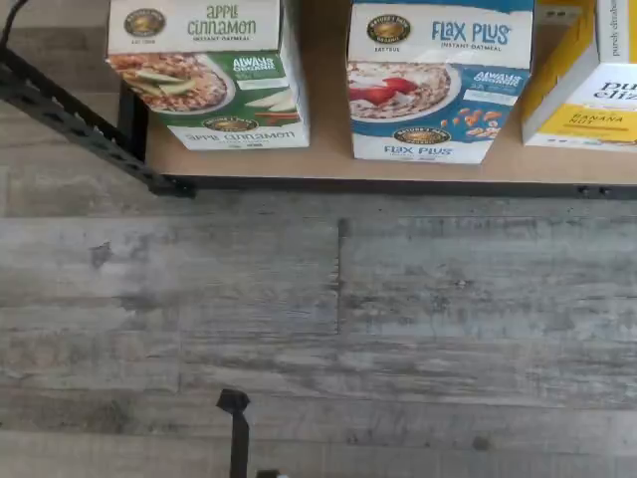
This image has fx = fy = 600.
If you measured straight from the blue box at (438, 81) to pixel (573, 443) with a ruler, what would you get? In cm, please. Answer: Approximately 42.1cm.
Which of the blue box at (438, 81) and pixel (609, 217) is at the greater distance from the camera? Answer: That's pixel (609, 217).
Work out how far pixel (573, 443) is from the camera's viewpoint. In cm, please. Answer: That's 63.2cm.
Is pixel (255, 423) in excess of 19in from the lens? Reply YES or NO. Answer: YES
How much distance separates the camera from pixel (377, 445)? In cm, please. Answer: That's 65.0cm.
